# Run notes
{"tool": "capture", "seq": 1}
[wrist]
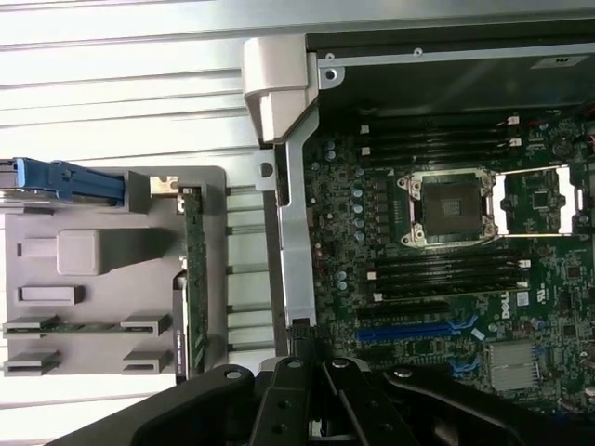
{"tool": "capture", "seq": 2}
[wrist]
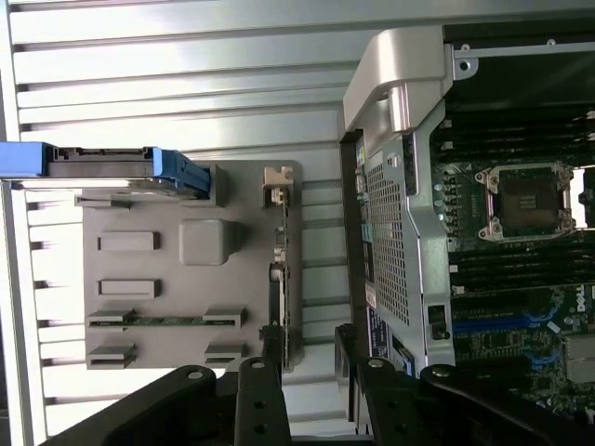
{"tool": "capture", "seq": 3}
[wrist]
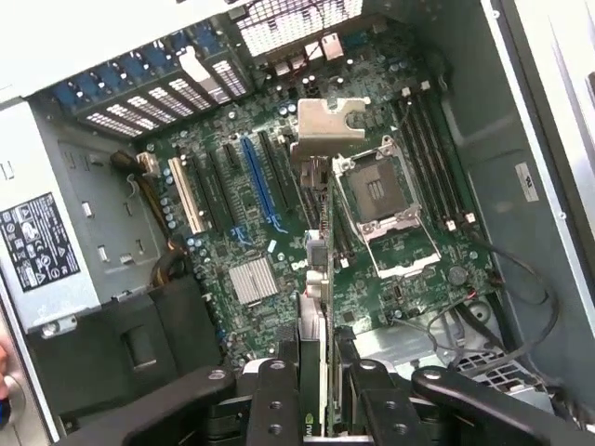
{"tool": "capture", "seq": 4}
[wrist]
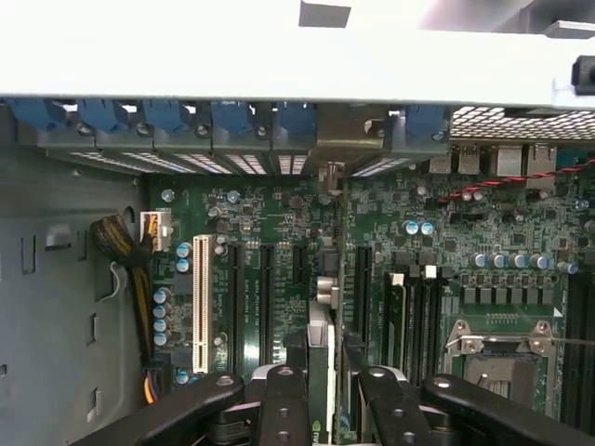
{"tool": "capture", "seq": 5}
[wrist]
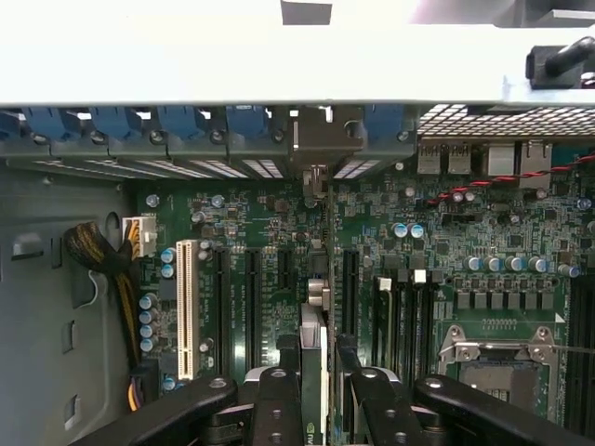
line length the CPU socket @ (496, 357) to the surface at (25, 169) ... 273 mm
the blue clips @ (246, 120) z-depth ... 108 mm
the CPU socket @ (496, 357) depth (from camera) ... 230 mm
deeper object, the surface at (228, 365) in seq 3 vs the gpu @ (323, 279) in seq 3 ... the surface at (228, 365) in seq 3
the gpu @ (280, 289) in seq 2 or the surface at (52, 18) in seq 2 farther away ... the surface at (52, 18) in seq 2
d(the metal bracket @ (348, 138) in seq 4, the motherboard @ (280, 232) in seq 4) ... 120 mm
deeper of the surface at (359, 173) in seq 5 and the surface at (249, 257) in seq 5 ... the surface at (249, 257) in seq 5
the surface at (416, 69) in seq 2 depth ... 204 mm
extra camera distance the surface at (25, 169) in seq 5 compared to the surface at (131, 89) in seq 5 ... 68 mm
